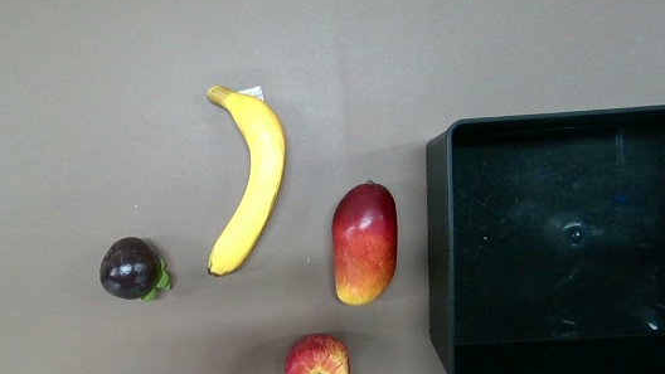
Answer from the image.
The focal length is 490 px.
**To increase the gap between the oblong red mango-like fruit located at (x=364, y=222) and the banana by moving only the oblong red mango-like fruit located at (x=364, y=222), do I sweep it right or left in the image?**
right

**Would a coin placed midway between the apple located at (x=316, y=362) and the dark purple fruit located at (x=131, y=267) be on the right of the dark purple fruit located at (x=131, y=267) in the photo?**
yes

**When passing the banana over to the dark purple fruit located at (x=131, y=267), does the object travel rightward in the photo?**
no

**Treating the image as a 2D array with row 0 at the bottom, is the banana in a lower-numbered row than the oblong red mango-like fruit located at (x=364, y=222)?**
no

